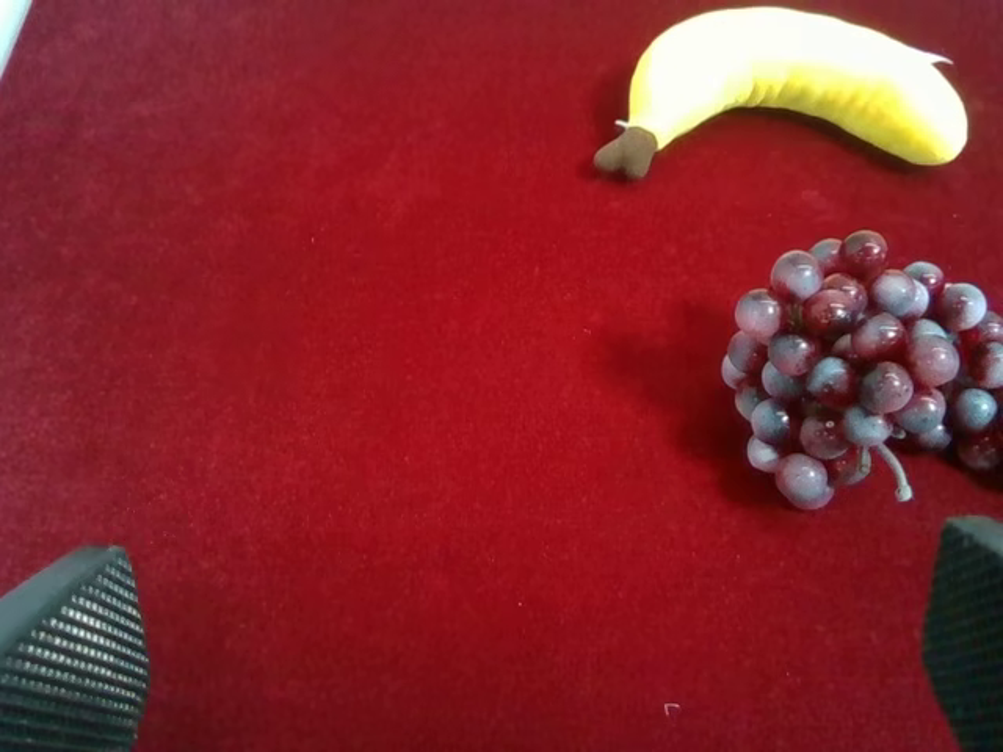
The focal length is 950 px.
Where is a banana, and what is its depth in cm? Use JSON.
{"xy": [800, 74], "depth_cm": 48.6}
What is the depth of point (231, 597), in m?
0.365
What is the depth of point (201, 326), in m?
0.433
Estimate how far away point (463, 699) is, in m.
0.345
